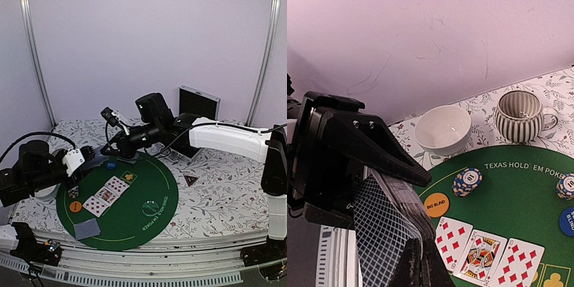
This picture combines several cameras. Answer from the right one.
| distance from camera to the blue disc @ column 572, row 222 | 0.257m |
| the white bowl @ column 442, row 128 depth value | 0.448m |
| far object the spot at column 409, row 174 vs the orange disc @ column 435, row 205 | the orange disc @ column 435, row 205 |
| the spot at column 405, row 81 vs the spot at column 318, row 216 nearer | the spot at column 318, row 216 |
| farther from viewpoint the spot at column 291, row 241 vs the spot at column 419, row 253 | the spot at column 291, row 241 |
